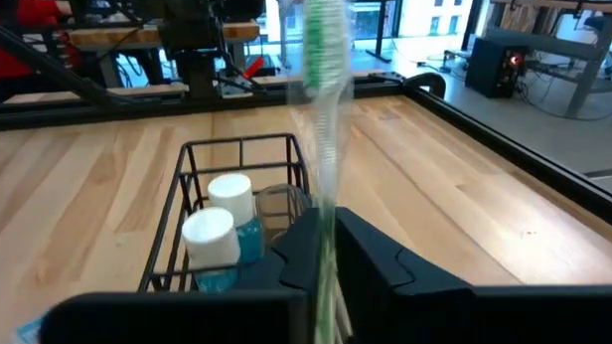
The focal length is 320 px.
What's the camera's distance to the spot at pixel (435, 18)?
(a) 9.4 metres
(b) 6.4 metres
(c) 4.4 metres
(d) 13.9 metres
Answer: c
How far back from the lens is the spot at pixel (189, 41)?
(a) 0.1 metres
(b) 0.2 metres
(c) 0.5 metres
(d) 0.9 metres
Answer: c
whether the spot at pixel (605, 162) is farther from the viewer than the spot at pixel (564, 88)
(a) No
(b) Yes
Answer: a
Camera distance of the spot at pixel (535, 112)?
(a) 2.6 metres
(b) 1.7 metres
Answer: a
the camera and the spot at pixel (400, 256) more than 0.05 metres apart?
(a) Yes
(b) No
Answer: a
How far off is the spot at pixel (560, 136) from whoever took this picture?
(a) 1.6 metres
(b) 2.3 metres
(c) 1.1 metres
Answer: b
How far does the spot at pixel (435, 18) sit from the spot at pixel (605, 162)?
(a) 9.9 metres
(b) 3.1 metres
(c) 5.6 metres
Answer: b
